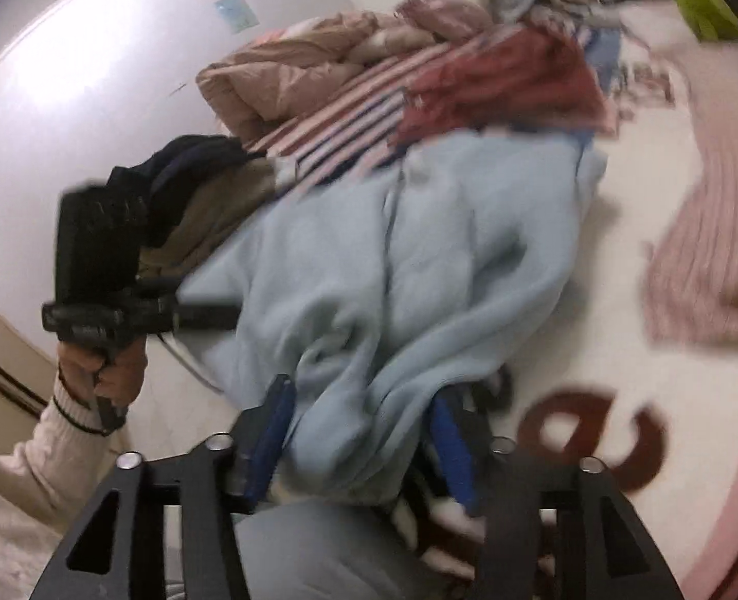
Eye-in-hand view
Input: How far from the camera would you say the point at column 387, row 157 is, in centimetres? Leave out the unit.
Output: 35.7
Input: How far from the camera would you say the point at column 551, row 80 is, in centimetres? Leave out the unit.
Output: 23.2
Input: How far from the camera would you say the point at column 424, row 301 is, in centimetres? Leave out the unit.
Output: 12.0
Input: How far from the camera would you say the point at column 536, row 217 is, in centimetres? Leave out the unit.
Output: 13.9
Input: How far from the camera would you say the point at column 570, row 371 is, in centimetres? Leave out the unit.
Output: 13.3
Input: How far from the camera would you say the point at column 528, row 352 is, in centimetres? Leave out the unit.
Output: 15.0
